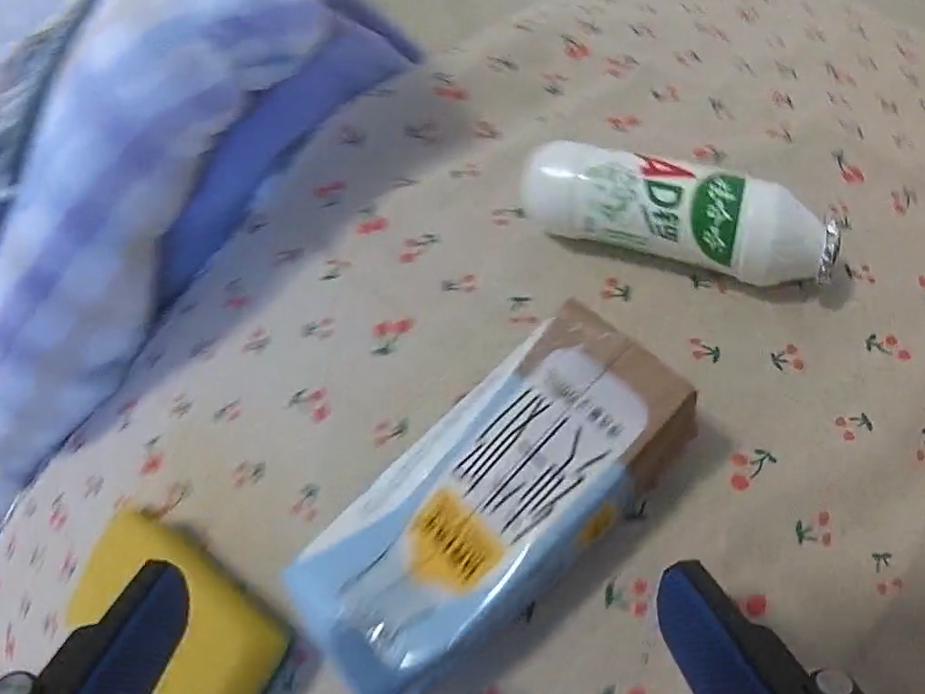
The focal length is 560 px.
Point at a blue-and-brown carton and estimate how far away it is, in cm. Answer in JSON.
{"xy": [491, 512], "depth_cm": 13.9}
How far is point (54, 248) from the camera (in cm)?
19.2
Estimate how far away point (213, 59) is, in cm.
18.2
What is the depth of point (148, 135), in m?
0.184
